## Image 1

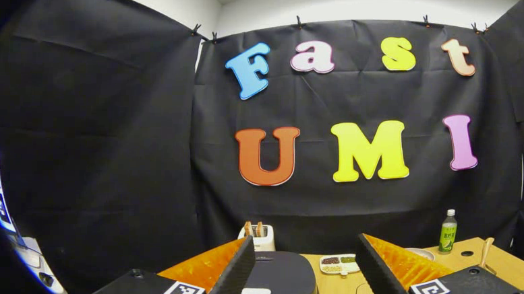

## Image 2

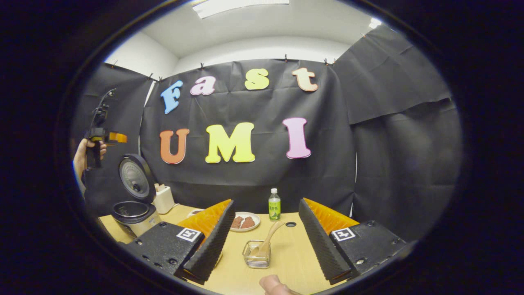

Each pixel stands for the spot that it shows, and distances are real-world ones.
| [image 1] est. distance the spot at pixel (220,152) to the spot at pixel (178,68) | 0.59 m |
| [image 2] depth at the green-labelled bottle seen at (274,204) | 0.62 m |
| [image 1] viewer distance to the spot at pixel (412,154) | 0.81 m |
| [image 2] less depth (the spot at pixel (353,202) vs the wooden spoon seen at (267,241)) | The wooden spoon seen at (267,241) |
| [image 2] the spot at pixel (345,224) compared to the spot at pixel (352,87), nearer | The spot at pixel (345,224) |
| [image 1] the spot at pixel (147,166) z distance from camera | 0.91 m |
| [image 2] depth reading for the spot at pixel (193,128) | 0.91 m |
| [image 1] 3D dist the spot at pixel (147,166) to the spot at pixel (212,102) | 0.52 m |
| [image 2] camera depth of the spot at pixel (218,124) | 0.93 m |
